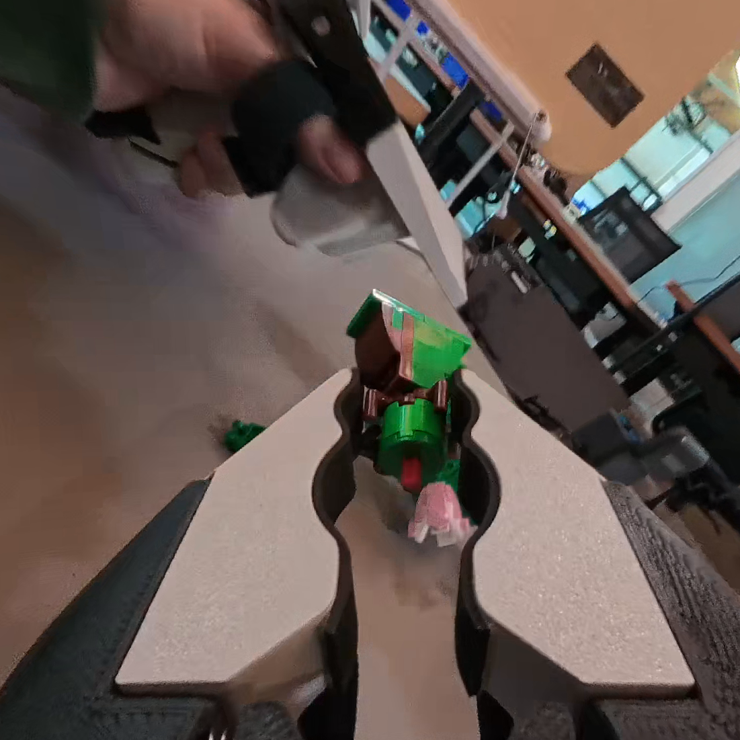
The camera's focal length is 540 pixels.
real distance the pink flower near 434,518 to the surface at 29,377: 157 millimeters
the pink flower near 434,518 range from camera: 229 millimeters
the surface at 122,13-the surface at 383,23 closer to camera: the surface at 122,13
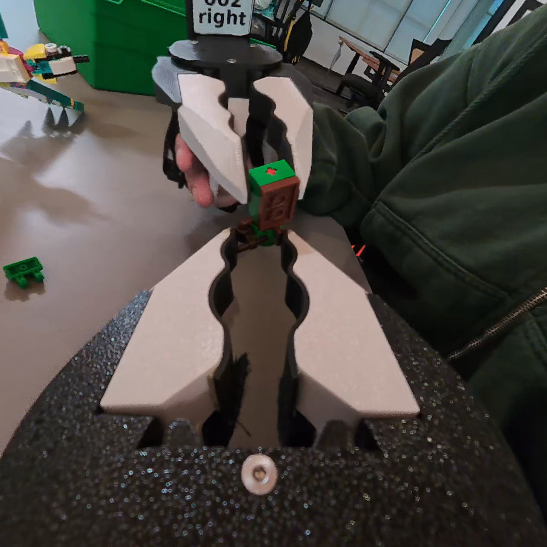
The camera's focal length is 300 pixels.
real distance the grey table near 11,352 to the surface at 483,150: 332 millimeters
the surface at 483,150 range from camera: 242 millimeters
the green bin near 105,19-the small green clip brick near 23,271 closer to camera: the small green clip brick
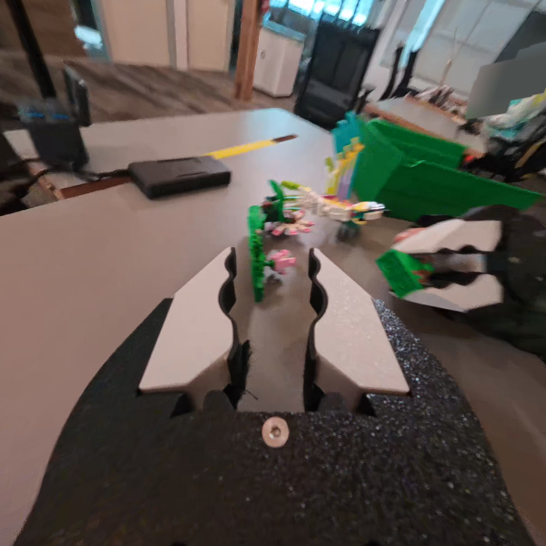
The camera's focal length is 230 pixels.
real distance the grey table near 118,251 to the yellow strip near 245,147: 357 millimeters
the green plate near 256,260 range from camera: 185 millimeters
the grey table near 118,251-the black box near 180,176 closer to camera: the grey table
